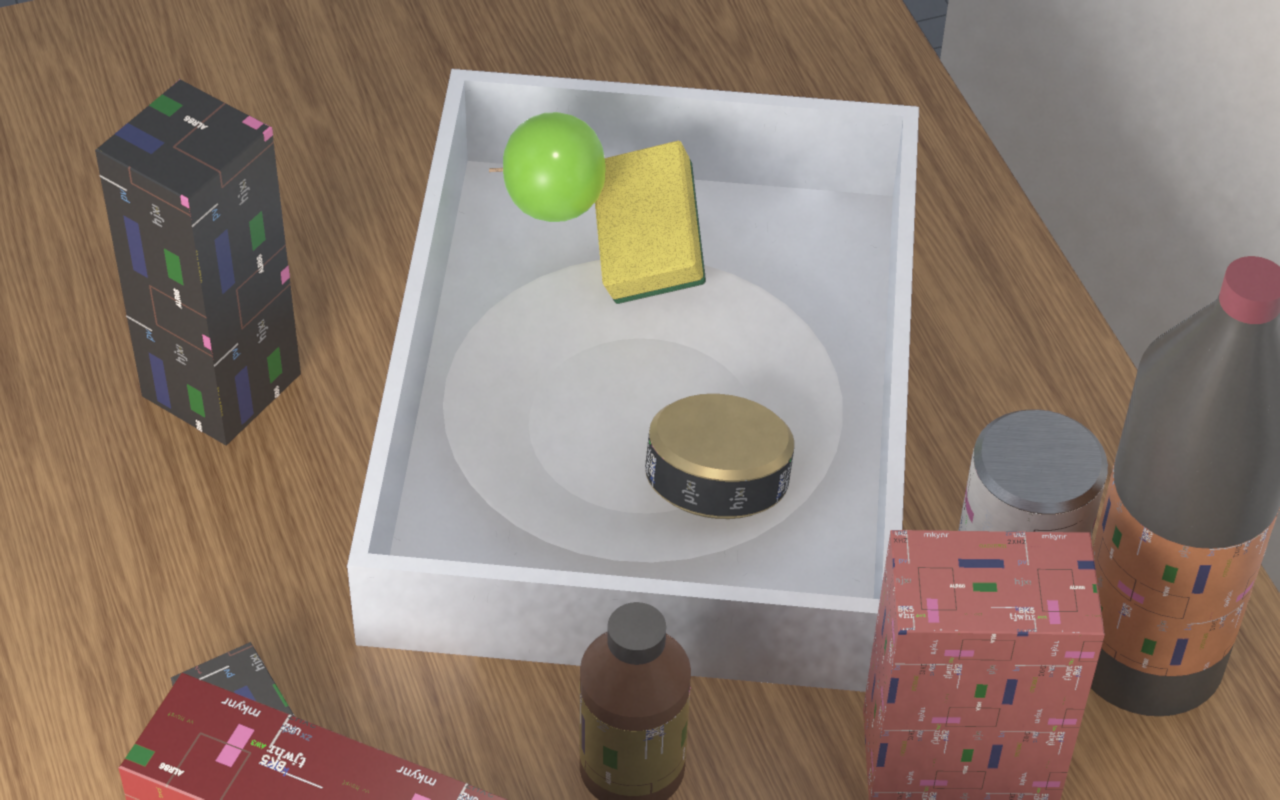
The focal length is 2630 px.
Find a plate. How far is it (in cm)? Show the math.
Location: (598, 392)
Endpoints: (443, 402), (842, 421)
Size in the image = sqrt((842 - 443)^2 + (421 - 402)^2) = 399 px
Real size: about 23.9 cm
Depth = focal length * real size / size in the image = 2630 * 23.9 / 399 = 157.5 cm
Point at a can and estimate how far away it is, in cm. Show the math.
Location: (719, 456)
Endpoints: (647, 446), (791, 466)
Size in the image = sqrt((791 - 647)^2 + (466 - 446)^2) = 145 px
Real size: about 8.3 cm
Depth = focal length * real size / size in the image = 2630 * 8.3 / 145 = 150.5 cm
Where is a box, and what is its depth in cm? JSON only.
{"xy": [980, 664], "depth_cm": 132.1}
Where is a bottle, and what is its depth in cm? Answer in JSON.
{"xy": [1191, 499], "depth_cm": 132.4}
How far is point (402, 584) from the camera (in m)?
1.440
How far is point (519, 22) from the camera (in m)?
1.833
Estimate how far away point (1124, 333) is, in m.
2.012
